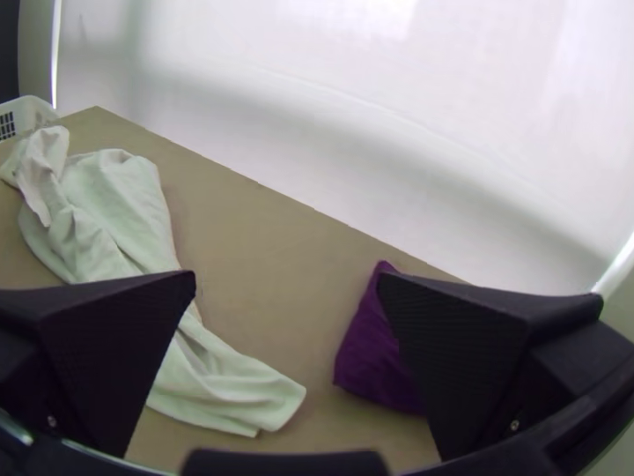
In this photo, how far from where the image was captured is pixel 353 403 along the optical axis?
11.80 inches

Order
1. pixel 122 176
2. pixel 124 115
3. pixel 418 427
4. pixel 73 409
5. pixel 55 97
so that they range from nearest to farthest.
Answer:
pixel 73 409 → pixel 418 427 → pixel 122 176 → pixel 124 115 → pixel 55 97

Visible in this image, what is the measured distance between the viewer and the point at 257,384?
10.86 inches

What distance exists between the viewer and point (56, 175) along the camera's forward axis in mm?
320

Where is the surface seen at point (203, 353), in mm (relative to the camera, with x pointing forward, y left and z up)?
(294, 118, -127)

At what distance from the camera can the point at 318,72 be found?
1.618ft

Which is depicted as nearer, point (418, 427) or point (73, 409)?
point (73, 409)

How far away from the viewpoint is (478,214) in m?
0.540

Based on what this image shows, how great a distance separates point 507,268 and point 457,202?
0.209 metres

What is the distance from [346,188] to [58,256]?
20.50 inches

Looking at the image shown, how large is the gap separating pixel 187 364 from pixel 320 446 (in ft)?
0.510

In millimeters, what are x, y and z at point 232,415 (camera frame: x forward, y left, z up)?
(252, 77, -177)

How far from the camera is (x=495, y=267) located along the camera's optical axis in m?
0.585

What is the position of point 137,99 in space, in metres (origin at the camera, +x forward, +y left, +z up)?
(0.644, 0.478, 0.364)

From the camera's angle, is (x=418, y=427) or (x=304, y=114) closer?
(x=418, y=427)

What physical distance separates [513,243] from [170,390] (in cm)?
64.3

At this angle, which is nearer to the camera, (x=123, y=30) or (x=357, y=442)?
(x=357, y=442)

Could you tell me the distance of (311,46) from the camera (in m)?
0.468

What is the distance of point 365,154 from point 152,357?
20.98 inches

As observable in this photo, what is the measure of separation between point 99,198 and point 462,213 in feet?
2.050

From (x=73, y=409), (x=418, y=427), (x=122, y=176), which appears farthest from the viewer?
(x=122, y=176)

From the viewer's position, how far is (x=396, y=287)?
0.099 m

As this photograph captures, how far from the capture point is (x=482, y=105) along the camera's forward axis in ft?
1.412
